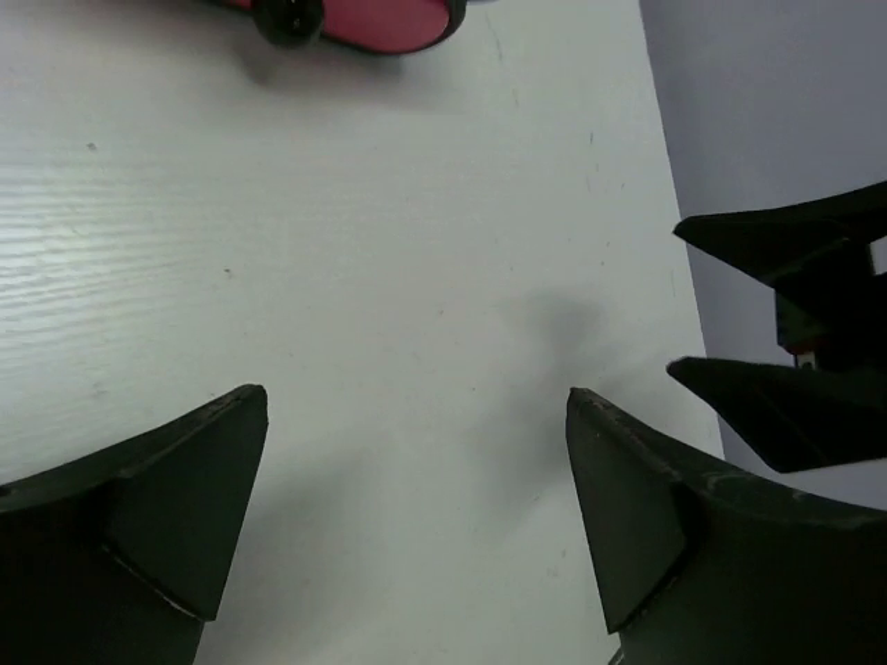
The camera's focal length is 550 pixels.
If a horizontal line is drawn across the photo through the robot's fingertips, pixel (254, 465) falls below it.
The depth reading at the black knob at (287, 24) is 22.7cm.
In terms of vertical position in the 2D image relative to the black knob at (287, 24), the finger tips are further down.
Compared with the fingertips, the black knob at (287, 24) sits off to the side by 5.7cm left.
